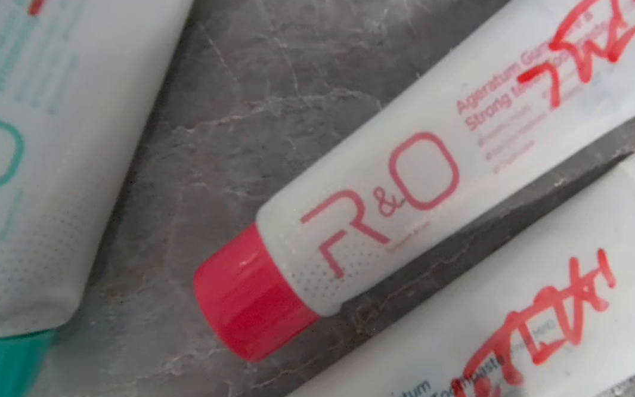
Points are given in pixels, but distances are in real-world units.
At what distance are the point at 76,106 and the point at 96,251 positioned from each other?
0.04m

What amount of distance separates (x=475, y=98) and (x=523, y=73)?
0.01m

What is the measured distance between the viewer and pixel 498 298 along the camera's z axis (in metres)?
0.10

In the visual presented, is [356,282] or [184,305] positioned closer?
[356,282]

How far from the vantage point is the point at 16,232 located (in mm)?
105

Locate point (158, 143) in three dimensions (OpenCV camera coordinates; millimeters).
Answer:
(-43, -14, 123)

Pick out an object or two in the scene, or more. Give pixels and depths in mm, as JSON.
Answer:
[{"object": "scribbled navy-cap tube", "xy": [554, 303], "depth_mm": 94}]

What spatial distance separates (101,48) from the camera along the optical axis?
108 mm

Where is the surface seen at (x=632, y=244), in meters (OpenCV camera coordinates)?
(0.086, 0.011, 0.096)

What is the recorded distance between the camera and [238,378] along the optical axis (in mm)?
121

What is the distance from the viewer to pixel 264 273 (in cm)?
9.6

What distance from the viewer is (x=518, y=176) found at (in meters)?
0.09

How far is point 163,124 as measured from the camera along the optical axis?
123 millimetres

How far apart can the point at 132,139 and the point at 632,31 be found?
129mm

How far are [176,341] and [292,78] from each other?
79 millimetres

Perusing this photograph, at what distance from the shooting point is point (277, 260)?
0.10 metres

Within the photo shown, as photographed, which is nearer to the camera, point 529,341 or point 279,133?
point 529,341
